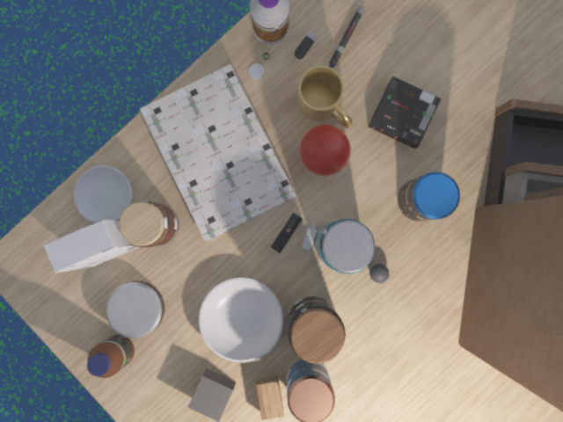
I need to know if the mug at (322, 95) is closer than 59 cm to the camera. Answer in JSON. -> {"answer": false}
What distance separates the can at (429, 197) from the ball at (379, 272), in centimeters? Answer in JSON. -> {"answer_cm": 15}
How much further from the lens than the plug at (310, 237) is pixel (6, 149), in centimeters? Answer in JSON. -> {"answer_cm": 63}
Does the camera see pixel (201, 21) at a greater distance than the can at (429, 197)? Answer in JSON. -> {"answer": true}
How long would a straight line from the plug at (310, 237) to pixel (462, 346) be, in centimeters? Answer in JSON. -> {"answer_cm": 29}
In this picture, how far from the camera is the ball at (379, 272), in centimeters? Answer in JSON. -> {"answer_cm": 94}
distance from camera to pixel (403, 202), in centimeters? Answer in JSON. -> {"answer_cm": 92}
